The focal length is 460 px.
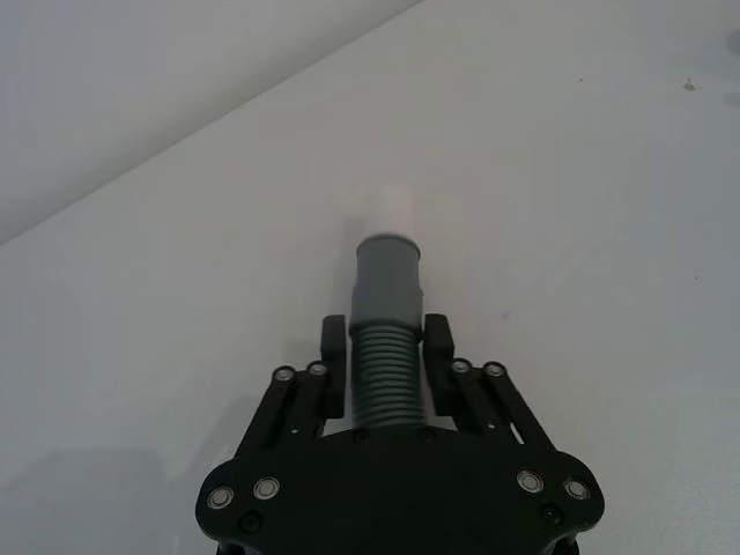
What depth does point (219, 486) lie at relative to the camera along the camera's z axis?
0.095 meters

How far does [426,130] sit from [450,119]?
0.050 ft

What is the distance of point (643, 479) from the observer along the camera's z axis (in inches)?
5.61

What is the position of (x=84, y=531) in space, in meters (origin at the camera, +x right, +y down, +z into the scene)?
(-0.088, 0.078, 0.139)

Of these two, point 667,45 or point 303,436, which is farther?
point 667,45

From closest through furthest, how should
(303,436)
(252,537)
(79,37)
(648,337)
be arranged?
1. (252,537)
2. (303,436)
3. (648,337)
4. (79,37)

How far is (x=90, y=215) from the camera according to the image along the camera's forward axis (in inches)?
8.26

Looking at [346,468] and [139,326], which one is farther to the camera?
[139,326]

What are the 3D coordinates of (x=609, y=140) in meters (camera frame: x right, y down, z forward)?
(0.120, -0.069, 0.225)

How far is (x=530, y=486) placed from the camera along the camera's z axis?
9.5 centimetres

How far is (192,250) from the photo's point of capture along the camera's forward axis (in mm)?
195

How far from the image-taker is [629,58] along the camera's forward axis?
0.858ft

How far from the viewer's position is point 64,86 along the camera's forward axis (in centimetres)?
22.9

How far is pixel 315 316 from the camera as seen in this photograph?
6.98 inches

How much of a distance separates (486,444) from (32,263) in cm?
20.0

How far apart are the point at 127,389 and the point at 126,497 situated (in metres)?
0.037

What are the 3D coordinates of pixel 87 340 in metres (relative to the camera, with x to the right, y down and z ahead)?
(-0.108, 0.023, 0.173)

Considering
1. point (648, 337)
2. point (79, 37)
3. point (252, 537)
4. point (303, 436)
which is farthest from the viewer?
point (79, 37)

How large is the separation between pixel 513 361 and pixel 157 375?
0.130m

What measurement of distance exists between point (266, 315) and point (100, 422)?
6.8cm

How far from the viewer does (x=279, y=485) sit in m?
0.096

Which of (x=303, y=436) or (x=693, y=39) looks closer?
(x=303, y=436)

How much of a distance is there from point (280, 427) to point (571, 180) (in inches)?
6.69
